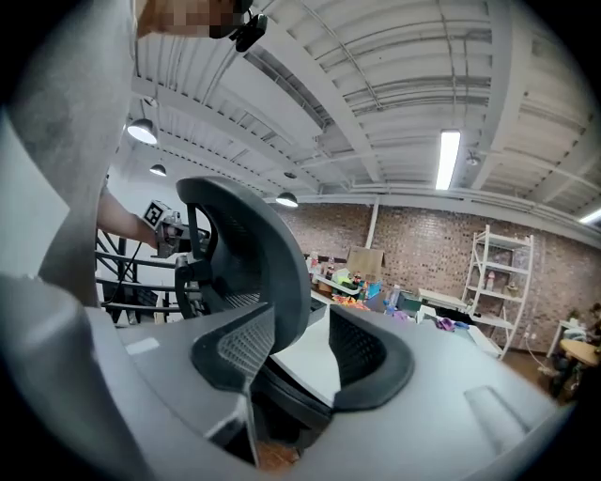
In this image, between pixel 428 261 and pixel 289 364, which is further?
pixel 428 261

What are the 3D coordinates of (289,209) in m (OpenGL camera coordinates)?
(-0.448, 1.063, -5.183)

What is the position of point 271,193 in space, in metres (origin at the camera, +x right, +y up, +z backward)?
(-1.277, 1.906, -5.837)

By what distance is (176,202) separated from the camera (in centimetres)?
426.3

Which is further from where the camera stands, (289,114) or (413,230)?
(413,230)

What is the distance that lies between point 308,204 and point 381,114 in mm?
3379

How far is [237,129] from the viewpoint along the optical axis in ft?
7.265

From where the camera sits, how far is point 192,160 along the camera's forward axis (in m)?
4.205

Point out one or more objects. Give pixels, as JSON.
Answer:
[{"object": "chair", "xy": [249, 254]}]

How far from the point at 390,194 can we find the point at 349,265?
2573 millimetres

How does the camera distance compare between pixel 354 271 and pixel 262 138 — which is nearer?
pixel 354 271

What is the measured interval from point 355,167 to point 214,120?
298.8 centimetres

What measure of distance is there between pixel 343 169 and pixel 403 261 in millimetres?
2398

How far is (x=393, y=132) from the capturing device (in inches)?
63.59

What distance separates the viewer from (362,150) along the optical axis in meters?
2.022

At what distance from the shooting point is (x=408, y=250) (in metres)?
2.496

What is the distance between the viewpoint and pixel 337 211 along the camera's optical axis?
3.846 meters

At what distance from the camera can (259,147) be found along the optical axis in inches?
103.77
